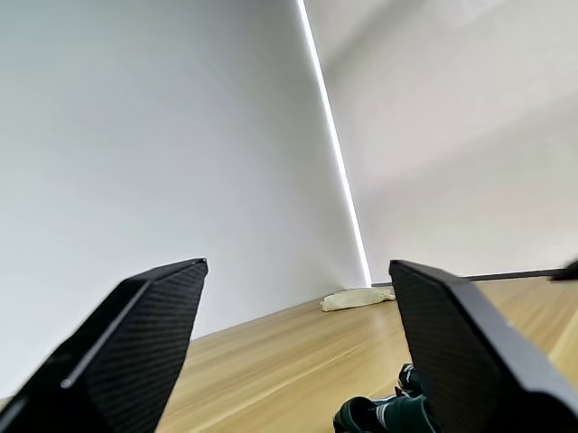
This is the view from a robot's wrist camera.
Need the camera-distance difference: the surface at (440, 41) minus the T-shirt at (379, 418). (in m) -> About 0.693 m.
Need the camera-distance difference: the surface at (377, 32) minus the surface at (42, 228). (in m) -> About 0.374 m.
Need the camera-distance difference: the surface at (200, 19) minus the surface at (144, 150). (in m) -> About 0.150 m.
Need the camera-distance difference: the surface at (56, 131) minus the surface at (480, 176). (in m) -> About -0.179 m.
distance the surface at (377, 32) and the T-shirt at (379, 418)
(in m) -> About 1.221 m.
